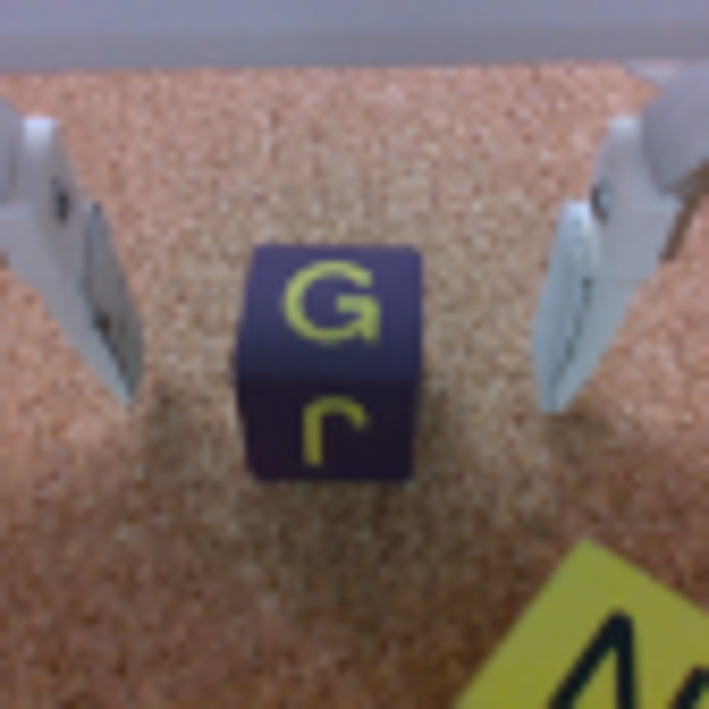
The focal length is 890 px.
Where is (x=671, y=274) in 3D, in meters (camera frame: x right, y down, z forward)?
(0.074, -0.020, 0.214)

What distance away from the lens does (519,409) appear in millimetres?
188

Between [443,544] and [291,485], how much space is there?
3.2cm

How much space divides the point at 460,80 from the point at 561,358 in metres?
0.125

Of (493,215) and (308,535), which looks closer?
(308,535)

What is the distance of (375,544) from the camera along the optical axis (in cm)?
16.7

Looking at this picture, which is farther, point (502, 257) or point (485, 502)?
point (502, 257)

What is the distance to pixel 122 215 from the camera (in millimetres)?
230

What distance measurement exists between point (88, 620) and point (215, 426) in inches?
1.81

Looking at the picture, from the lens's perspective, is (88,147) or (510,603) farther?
(88,147)

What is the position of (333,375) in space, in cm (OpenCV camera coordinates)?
(-0.5, 0.3, 14.5)

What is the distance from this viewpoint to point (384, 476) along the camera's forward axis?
0.566 feet

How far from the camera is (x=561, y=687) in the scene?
11.1 centimetres

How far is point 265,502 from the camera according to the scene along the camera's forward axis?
0.567 feet

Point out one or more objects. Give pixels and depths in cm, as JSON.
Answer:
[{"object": "purple block", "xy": [358, 367], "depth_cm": 14.5}, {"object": "yellow block", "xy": [628, 637], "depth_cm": 11.5}]

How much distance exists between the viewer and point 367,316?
15.0 centimetres

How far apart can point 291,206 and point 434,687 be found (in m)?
0.129

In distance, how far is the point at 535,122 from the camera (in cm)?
25.5
